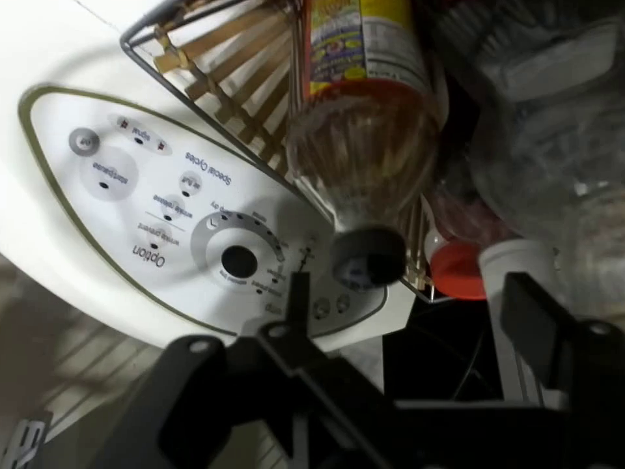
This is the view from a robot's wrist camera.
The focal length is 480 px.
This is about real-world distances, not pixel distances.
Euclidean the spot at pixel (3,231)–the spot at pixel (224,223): 15 cm
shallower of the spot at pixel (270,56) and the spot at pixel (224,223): The spot at pixel (270,56)
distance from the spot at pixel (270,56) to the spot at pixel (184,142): 10 cm
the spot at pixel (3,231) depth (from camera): 32 cm
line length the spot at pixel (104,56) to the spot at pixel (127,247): 13 cm
